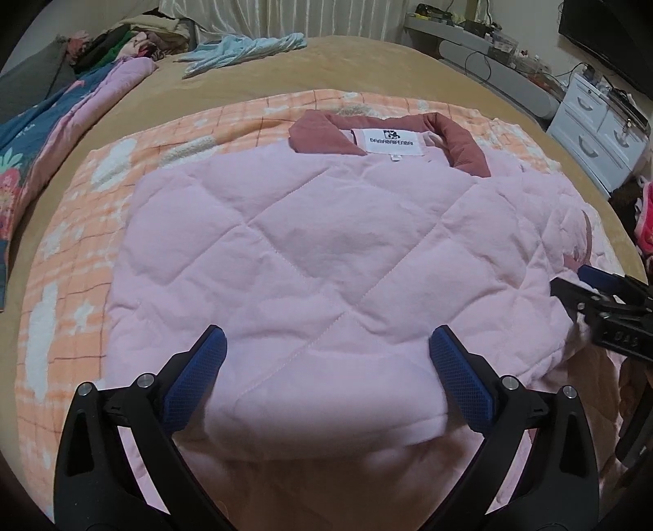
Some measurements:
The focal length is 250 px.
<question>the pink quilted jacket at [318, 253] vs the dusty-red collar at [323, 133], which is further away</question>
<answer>dusty-red collar</answer>
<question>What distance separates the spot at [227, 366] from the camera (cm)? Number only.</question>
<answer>9.1</answer>
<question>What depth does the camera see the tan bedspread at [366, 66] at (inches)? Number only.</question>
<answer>22.0</answer>
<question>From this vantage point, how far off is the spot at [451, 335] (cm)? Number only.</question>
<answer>9.3</answer>
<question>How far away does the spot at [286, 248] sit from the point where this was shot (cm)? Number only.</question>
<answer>12.2</answer>
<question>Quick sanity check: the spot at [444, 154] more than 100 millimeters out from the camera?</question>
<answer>Yes.</answer>
